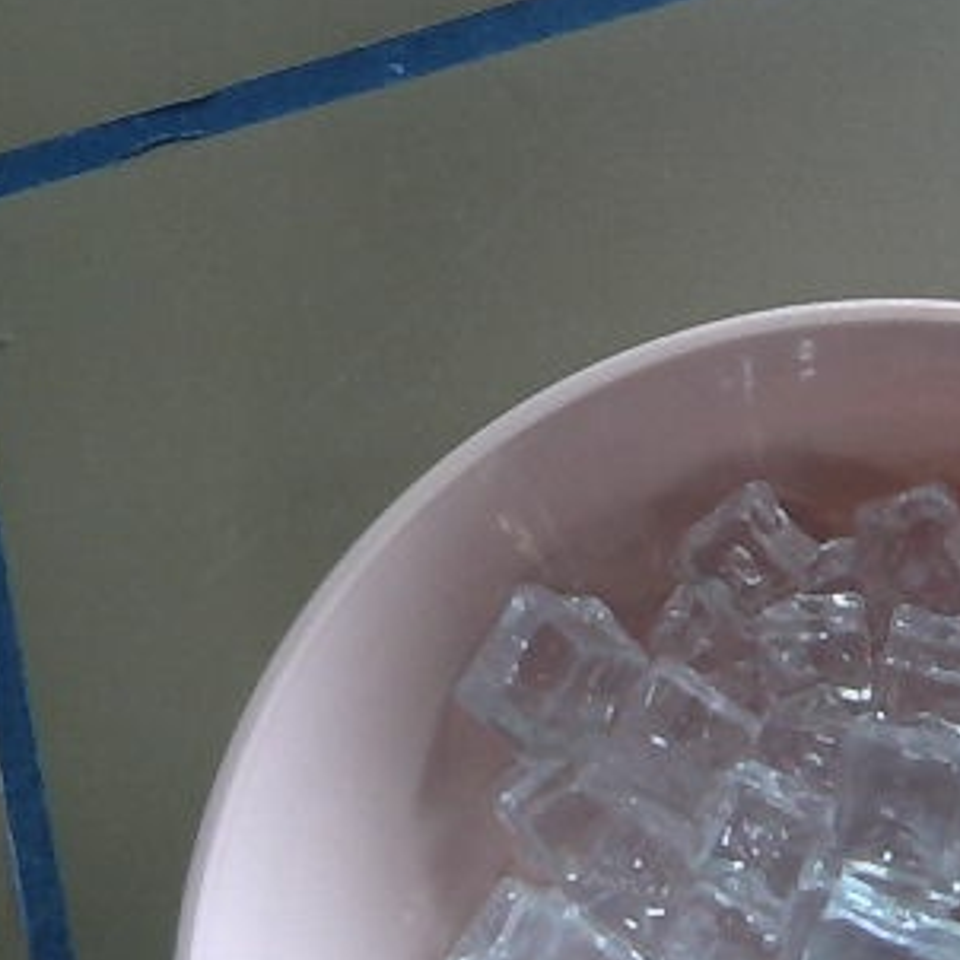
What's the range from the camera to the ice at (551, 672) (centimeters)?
26.1cm
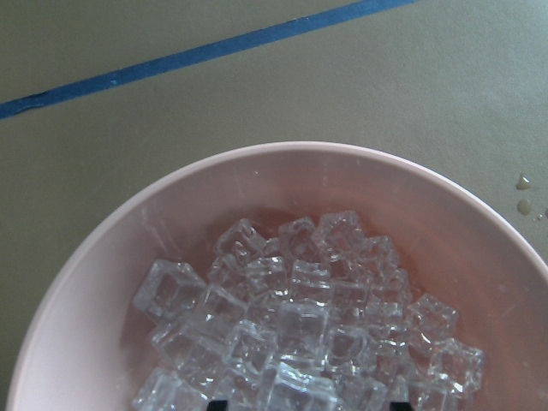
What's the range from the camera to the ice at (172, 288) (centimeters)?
19.2cm
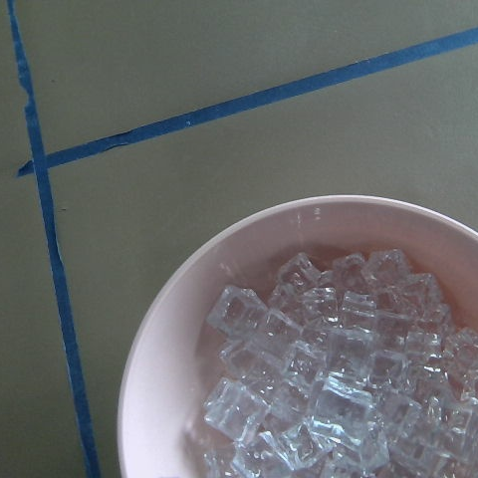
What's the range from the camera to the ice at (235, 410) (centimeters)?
24.5cm
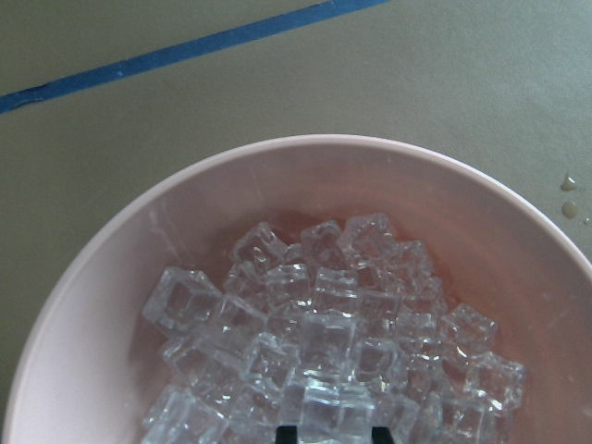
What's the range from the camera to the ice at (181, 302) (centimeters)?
19.0cm
